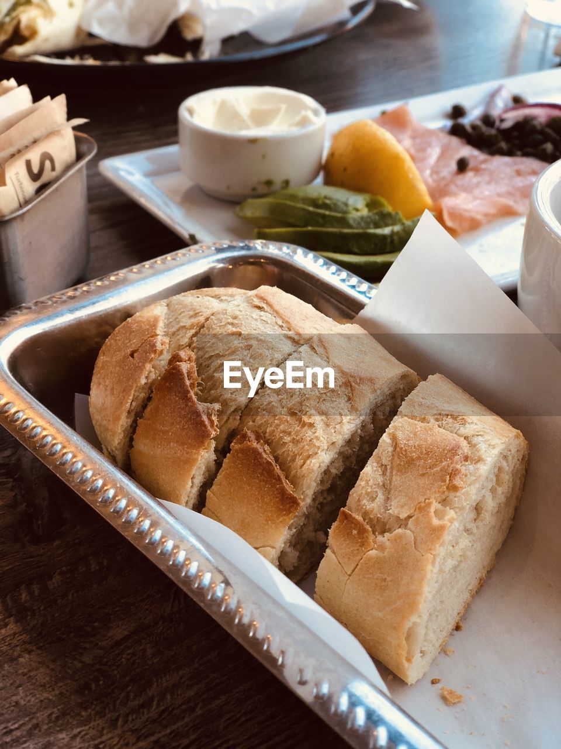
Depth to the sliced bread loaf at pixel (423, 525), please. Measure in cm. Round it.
Roughly 35 cm.

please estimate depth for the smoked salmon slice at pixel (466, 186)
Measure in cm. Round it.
I'd estimate 57 cm.

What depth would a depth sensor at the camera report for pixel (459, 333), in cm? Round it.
It's 40 cm away.

